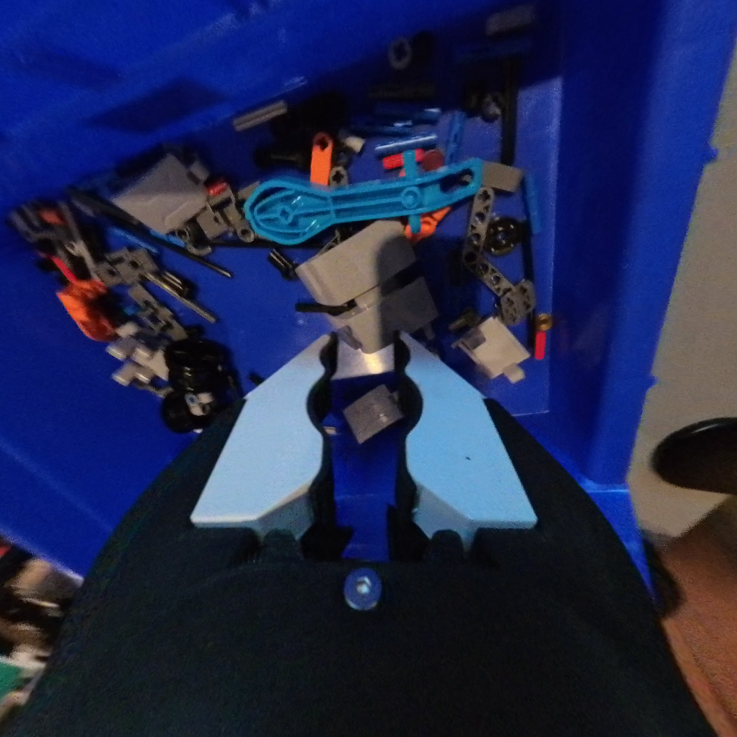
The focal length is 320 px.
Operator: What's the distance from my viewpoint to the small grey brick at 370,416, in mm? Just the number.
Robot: 193
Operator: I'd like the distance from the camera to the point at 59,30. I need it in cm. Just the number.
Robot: 6.4
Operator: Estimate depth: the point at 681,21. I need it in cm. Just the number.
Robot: 6.9
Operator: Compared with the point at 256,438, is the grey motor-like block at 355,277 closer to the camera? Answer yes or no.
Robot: No.
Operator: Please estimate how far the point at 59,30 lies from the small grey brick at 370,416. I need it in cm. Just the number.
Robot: 17.4
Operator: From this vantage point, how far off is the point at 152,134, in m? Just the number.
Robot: 0.122
